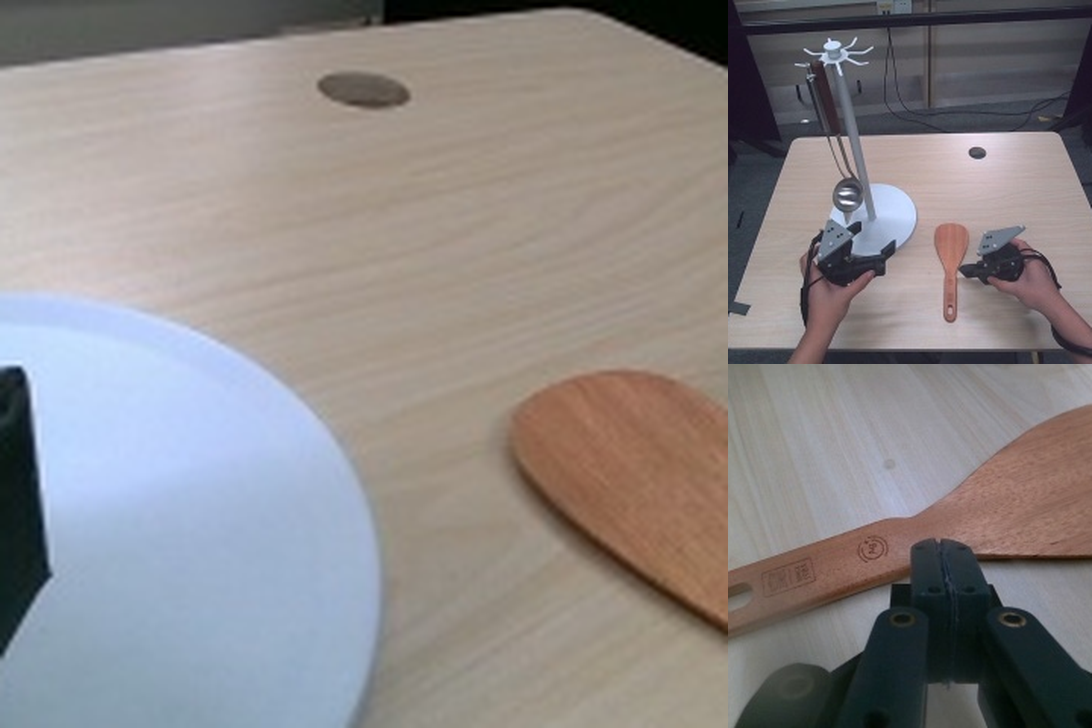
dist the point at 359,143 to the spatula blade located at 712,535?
approx 260 millimetres
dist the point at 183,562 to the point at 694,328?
approx 216 millimetres
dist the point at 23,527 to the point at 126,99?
approx 401 millimetres
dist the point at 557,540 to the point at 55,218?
approx 224 millimetres
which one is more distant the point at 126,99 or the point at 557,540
The farther one is the point at 126,99.
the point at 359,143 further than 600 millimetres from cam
no
